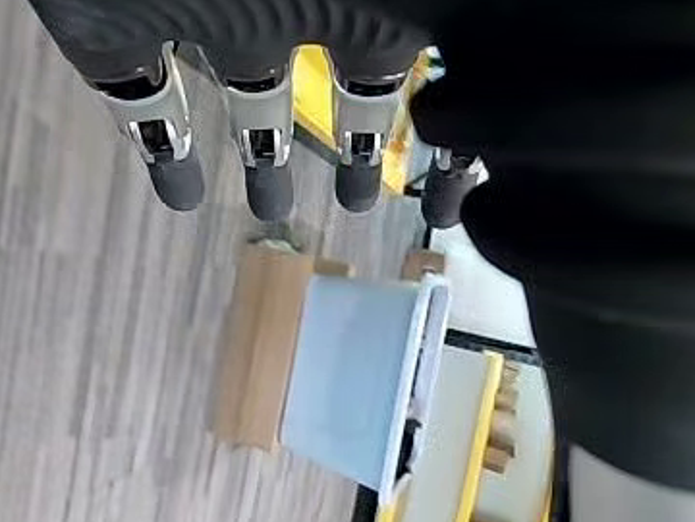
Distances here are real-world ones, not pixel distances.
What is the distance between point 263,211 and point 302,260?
0.93 m

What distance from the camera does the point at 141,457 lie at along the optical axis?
1.00m

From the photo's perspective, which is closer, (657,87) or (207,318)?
(657,87)

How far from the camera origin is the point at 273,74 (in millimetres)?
140

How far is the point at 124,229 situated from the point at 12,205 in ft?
0.63

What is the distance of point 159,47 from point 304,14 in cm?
3.6

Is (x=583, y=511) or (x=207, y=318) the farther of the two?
(x=207, y=318)

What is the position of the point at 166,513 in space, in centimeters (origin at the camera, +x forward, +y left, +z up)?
(110.7, 35.1, -48.9)

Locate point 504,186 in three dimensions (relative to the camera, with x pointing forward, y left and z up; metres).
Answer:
(0.068, -0.017, 0.008)

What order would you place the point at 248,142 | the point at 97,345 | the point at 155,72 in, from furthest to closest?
the point at 97,345 > the point at 248,142 > the point at 155,72

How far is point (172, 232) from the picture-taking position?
38.44 inches

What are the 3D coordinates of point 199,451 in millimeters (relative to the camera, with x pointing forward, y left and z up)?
(1177, 301, -387)

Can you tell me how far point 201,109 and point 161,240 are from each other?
0.732 ft

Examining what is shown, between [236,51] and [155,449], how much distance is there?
104.7 centimetres

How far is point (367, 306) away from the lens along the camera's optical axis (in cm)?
110.2

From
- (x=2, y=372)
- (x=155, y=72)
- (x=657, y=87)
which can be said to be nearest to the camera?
(x=657, y=87)

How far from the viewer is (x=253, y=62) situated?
0.12m

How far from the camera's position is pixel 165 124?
5.90 inches

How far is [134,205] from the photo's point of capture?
0.88m

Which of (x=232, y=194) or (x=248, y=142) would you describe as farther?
(x=232, y=194)

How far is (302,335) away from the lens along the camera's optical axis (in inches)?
45.09

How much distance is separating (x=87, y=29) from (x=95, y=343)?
0.84 m

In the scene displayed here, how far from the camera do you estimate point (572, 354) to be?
6.4cm
